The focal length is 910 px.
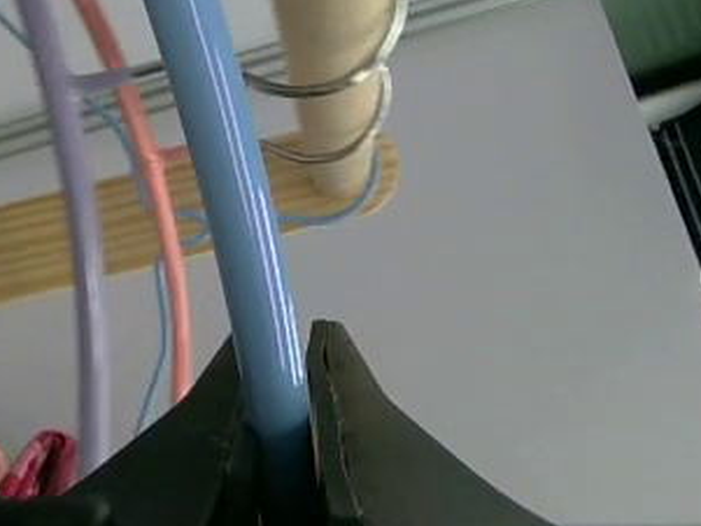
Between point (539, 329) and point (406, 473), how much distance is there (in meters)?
0.930

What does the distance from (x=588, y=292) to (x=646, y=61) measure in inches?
69.11

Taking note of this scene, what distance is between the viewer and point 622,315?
3.267 ft

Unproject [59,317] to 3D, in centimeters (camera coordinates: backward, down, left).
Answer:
(-100.1, 6.1, 32.7)

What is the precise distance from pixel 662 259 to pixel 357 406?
95.4 cm

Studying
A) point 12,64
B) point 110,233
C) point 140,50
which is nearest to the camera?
point 110,233

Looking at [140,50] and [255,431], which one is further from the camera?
[140,50]

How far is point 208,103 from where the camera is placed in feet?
0.289

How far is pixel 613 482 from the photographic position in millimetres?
982

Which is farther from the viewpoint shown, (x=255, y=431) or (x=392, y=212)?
(x=392, y=212)

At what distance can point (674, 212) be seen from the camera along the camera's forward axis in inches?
39.53

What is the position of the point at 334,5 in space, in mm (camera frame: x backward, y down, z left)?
(-168, -48, 3)

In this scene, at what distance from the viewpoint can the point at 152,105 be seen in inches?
38.92

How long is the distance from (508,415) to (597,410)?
0.093 meters

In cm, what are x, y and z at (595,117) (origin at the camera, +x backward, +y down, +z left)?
(-101.3, -16.1, -26.7)

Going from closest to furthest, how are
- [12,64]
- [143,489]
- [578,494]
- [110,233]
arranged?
1. [143,489]
2. [110,233]
3. [12,64]
4. [578,494]

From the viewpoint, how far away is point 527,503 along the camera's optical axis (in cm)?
98.1

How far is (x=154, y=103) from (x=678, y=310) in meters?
0.608

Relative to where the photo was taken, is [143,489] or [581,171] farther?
[581,171]

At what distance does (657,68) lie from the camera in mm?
2661

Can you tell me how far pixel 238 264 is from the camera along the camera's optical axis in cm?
9.4

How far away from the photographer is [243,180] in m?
0.091

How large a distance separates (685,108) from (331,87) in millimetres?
3305
